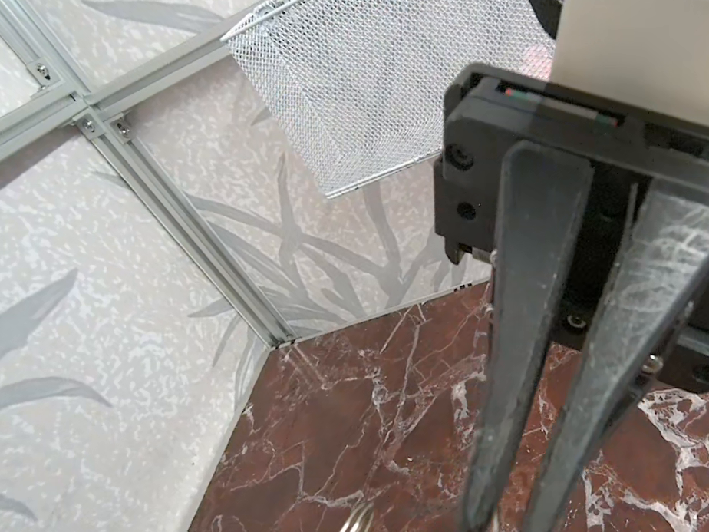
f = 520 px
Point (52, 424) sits 0.620 m from the camera.
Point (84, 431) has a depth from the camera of 0.642 m.
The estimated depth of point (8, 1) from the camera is 0.703 m.
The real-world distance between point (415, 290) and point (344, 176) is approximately 0.257 m.
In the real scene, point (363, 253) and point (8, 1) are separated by 0.463 m, point to point.
